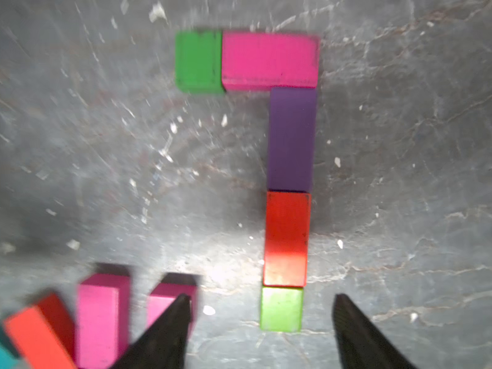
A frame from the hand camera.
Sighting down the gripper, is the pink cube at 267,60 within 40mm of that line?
No
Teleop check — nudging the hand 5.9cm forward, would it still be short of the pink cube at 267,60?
Yes
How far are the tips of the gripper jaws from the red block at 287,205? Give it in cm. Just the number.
6
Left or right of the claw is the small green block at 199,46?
left
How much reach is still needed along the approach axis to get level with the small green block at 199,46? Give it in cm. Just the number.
9
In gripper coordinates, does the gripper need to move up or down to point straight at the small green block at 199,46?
up
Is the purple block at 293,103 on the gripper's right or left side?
right
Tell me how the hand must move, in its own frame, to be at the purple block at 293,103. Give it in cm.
2 to the right, 7 up, 8 forward
